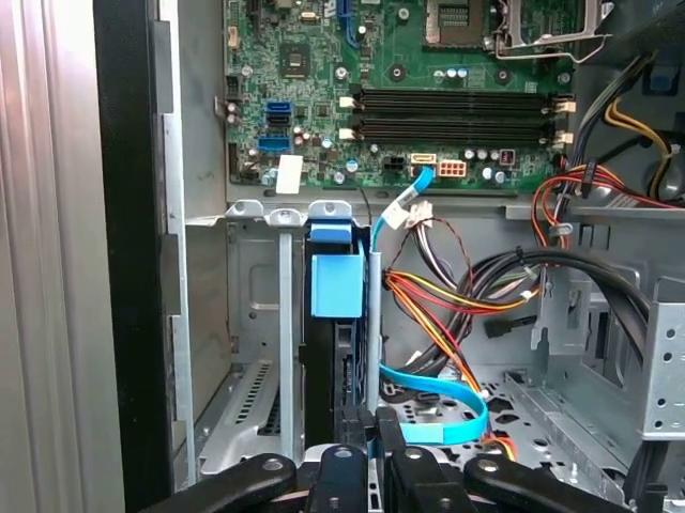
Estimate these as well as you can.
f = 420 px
Q: Length of the straight line joining the disk at 334,286 and the grey metal drive cage at 252,322? (in inches)
A: 7.0 in.
Q: The disk at 334,286 further away than the spot at 409,39?
A: No.
Q: How far from the camera would you say the grey metal drive cage at 252,322 is? (in inches)
A: 13.2 in.
Q: please estimate depth for the spot at 520,205
(in inches)
A: 12.4 in.
Q: dist the spot at 97,471 to the green motherboard at 322,64? (in inches)
A: 14.9 in.
Q: Not the pixel distance, the real one: how far is the spot at 416,261 from the spot at 609,373? (in inches)
A: 6.9 in.
Q: Estimate how far from the lens the green motherboard at 322,64 is. (in inches)
A: 11.6 in.
